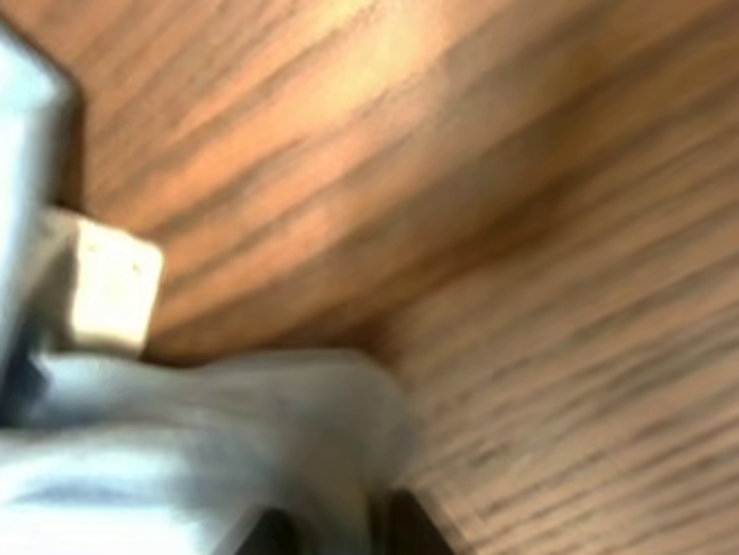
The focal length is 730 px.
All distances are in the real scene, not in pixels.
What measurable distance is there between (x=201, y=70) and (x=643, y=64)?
0.216ft

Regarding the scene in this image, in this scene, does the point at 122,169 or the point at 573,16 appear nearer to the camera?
the point at 573,16

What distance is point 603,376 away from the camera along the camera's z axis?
119 millimetres

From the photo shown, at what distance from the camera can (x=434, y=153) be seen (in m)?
0.111

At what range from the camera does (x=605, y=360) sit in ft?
0.386

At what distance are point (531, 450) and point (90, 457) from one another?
7.9 cm

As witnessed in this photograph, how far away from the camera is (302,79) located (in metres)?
0.111

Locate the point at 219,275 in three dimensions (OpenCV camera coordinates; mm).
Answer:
(-26, 0, 126)

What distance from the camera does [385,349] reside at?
12.5 centimetres

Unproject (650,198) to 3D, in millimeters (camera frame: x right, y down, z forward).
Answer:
(41, -12, 107)

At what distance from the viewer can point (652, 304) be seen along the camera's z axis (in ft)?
0.370

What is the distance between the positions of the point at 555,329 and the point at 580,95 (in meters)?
0.037

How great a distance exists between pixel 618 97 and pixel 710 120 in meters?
0.013

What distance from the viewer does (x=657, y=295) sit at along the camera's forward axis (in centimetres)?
11.2

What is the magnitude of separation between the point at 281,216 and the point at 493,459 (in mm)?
55

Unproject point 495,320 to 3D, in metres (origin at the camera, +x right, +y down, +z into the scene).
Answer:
(0.020, 0.007, 0.119)

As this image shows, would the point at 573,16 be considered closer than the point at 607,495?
Yes

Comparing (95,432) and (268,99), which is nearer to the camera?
(268,99)

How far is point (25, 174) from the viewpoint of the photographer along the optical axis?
123 mm

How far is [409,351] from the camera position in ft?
0.406

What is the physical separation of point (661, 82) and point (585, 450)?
0.060 metres
